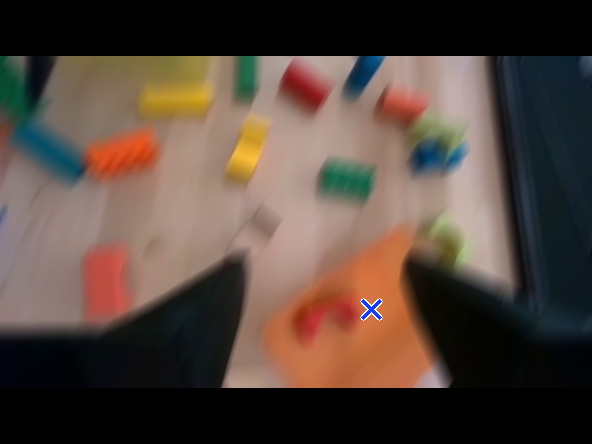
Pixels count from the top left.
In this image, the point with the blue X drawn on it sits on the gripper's right.
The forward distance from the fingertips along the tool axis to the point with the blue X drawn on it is twenty centimetres.
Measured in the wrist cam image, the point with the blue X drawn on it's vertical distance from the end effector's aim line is seventeen centimetres down.
